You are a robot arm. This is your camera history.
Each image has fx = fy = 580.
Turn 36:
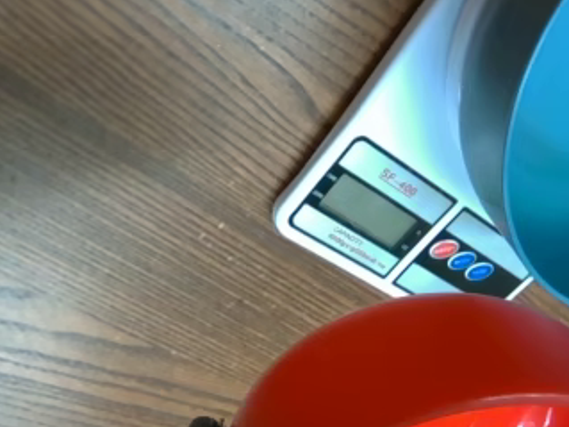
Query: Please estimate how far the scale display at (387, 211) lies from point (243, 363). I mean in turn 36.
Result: 12.1 cm
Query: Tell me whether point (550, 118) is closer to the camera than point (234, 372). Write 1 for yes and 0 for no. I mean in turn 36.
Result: 1
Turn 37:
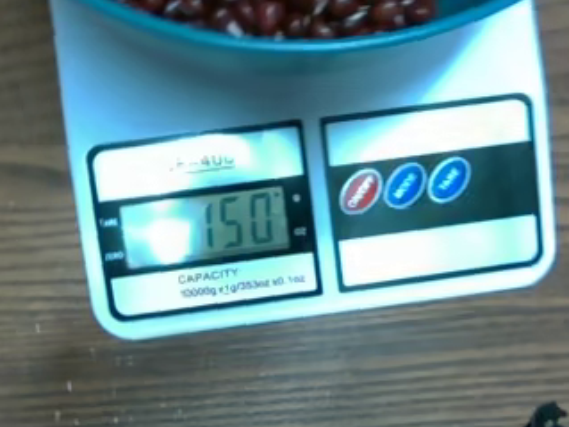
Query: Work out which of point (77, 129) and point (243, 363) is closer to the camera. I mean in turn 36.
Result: point (77, 129)
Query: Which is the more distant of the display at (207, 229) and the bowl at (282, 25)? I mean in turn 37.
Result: the display
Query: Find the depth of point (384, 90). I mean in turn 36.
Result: 25.9 cm
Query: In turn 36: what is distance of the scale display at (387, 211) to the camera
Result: 29.0 cm
